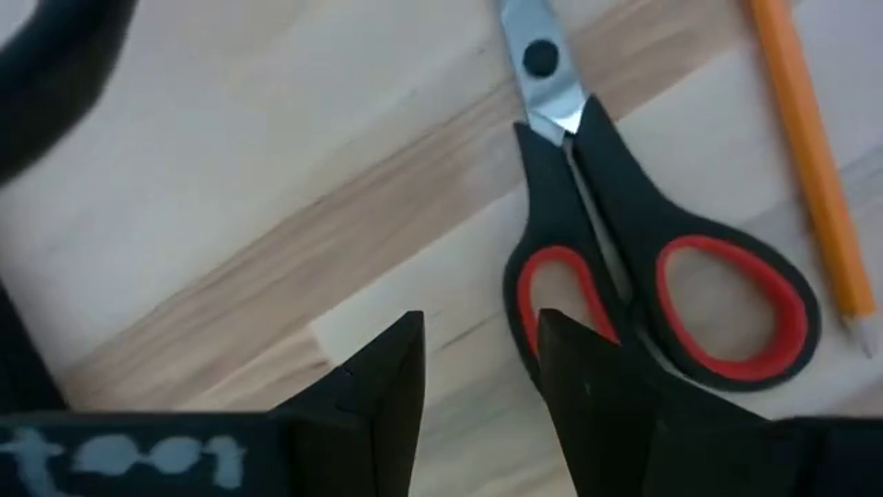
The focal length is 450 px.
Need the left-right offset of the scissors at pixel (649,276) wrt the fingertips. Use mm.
right: 46

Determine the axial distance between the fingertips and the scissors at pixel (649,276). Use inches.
0.7

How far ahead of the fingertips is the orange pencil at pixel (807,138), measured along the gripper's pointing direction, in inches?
0.9

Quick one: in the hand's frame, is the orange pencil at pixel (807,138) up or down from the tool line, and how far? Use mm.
up: 44

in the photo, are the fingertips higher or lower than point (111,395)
higher

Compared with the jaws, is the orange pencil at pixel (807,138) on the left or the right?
right

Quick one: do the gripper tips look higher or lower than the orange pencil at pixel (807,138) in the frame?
lower

